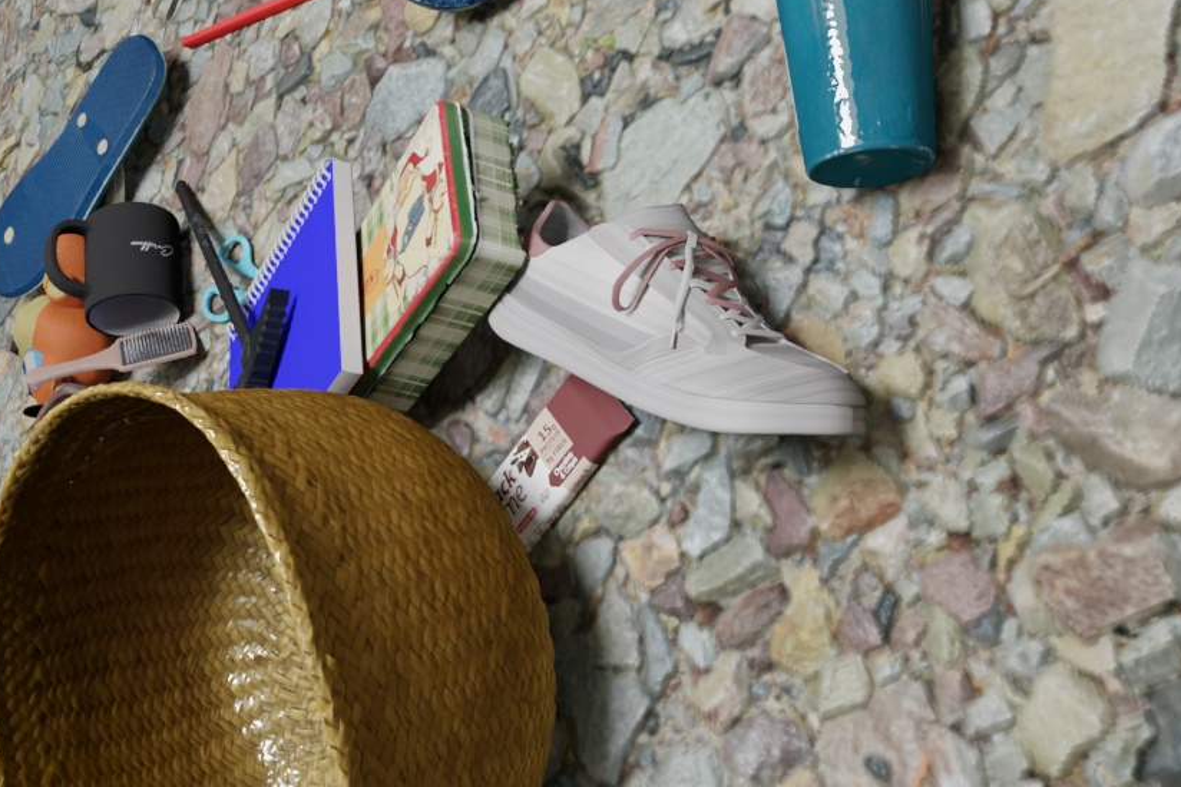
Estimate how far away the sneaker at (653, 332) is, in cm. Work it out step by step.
Edges: (529, 239), (865, 413)
Physical span across the view ~ 18.9 cm
Apparent span = sqrt((865 - 529)**2 + (413 - 239)**2) = 378 px
Focal length ~ 1320 px
Distance = focal length * physical span / apparent span = 1320 * 18.9 / 378 = 66.0 cm
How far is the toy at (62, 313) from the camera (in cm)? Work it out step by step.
Edges: (50, 240), (76, 391)
Physical span across the view ~ 13.1 cm
Apparent span = sqrt((76 - 50)**2 + (391 - 240)**2) = 153 px
Distance = focal length * physical span / apparent span = 1320 * 13.1 / 153 = 113.0 cm
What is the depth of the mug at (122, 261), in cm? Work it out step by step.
Edges: (44, 268), (181, 268)
Physical span across the view ~ 11.2 cm
Apparent span = 181 - 44 = 137 px
Distance = focal length * physical span / apparent span = 1320 * 11.2 / 137 = 107.9 cm
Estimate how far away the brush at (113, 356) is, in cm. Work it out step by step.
Edges: (25, 379), (198, 336)
Physical span across the view ~ 14.1 cm
Apparent span = sqrt((198 - 25)**2 + (379 - 336)**2) = 178 px
Distance = focal length * physical span / apparent span = 1320 * 14.1 / 178 = 104.6 cm
